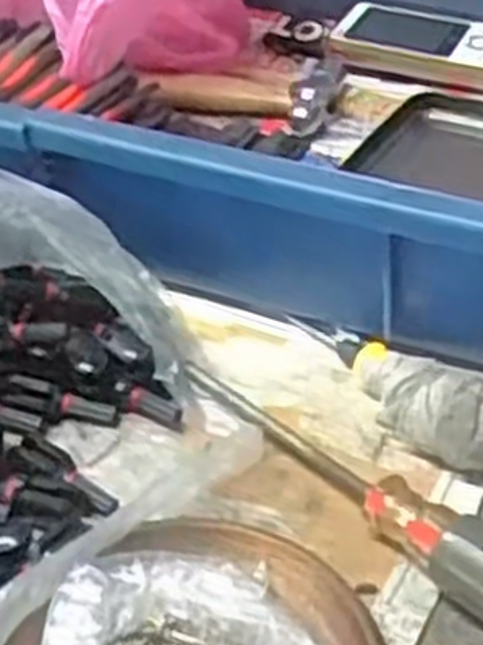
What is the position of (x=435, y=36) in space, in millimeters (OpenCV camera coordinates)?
(109, -160, 604)

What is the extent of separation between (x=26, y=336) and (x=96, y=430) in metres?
0.04

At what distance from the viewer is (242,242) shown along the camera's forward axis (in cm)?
41.6

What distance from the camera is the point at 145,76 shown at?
0.57 metres

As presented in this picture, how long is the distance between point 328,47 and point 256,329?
0.21 m

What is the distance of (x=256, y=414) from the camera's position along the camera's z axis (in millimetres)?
400

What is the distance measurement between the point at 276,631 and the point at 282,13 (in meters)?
0.43

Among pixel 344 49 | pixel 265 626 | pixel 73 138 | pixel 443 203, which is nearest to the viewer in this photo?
pixel 265 626

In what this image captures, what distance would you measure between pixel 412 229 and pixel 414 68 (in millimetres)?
236

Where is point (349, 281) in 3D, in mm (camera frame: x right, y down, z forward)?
(40, -15, 407)

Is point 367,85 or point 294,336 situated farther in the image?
point 367,85

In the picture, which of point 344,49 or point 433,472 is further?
point 344,49

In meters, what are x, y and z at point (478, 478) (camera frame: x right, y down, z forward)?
(0.079, 0.052, 0.372)

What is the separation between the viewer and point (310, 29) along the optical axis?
2.008 ft

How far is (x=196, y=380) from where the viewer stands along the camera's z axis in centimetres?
41.3

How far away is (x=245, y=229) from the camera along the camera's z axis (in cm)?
41.0

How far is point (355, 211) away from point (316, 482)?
0.09 meters

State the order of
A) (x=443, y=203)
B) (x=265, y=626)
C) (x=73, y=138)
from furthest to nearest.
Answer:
(x=73, y=138) > (x=443, y=203) > (x=265, y=626)

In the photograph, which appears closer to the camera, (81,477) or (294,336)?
(81,477)

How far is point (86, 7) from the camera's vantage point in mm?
462

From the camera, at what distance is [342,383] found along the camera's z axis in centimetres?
41.5

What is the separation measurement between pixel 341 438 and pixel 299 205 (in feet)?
0.27

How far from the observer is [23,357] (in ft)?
1.32
